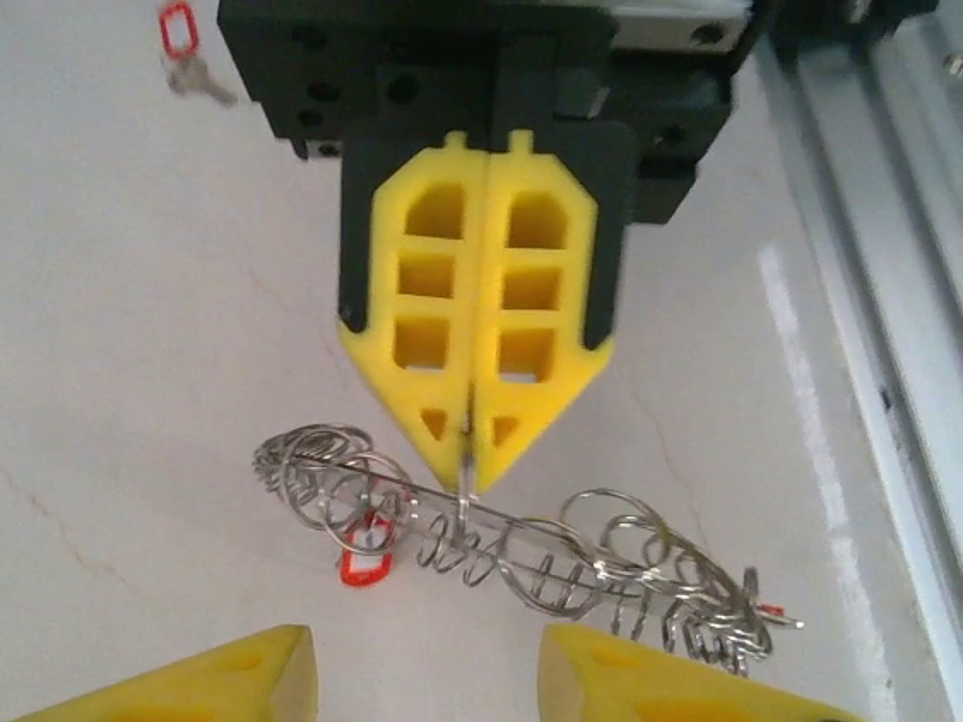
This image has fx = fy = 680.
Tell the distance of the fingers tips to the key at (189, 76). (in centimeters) Looks like 41.5 cm.
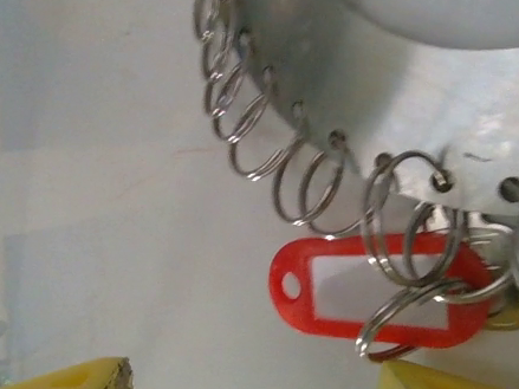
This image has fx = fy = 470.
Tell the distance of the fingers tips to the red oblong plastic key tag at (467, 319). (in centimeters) Looks like 4.2 cm.
